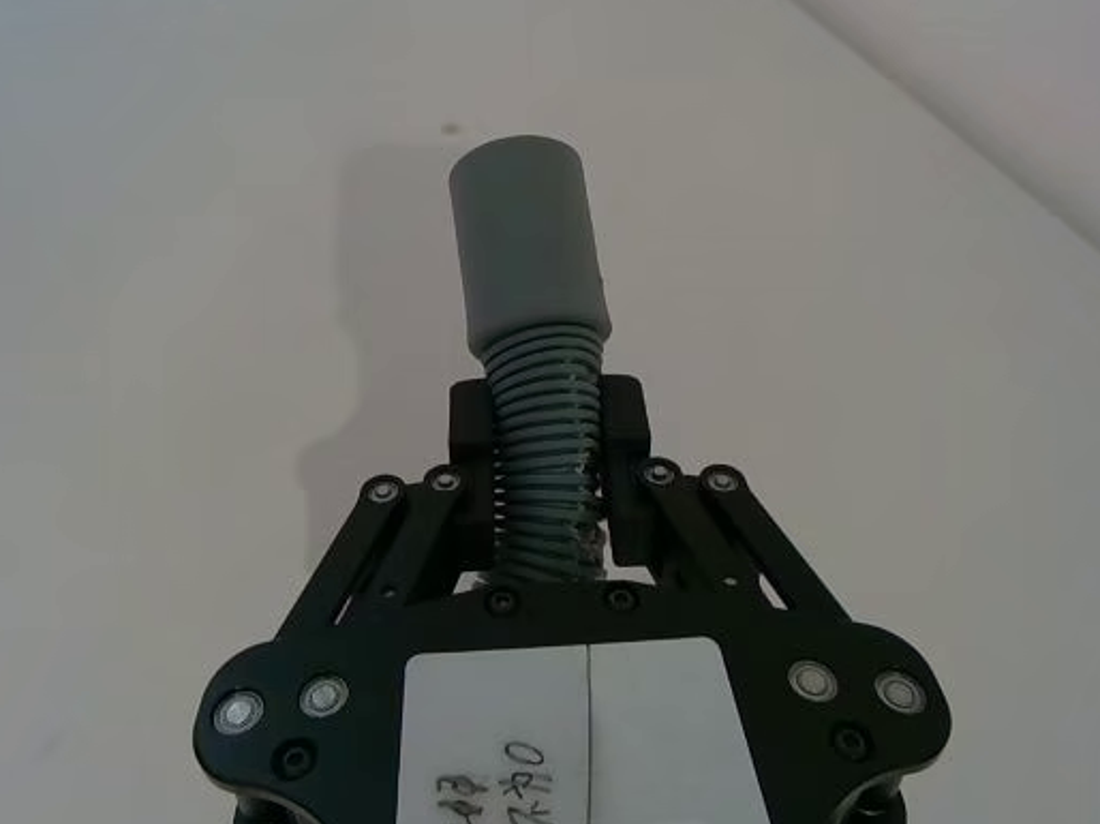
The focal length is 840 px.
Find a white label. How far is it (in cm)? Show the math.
Pixel: (585, 730)
Endpoints: (403, 735), (743, 735)
Span in the image = 743 − 403 = 340 px
True span ≈ 4.0 cm
Distance from the camera = focal length × true span ÷ span in the image = 840 × 4.0 ÷ 340 = 9.9 cm
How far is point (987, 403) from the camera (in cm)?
25.8
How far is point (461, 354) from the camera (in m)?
0.234
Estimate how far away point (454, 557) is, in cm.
14.5
